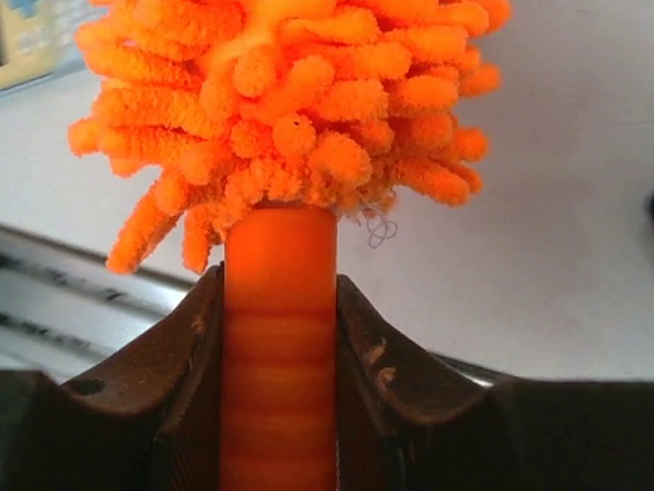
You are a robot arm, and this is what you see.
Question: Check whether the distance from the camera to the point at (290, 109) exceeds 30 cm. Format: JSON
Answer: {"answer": false}

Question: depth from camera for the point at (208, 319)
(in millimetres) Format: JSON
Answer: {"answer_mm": 108}

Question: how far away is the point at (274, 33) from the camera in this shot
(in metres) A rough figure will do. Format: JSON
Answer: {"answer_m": 0.11}

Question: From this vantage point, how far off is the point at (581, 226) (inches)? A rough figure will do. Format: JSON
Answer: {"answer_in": 10}

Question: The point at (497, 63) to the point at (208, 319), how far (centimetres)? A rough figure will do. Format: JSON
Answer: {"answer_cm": 19}

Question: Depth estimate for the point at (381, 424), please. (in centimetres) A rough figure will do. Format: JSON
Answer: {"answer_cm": 6}

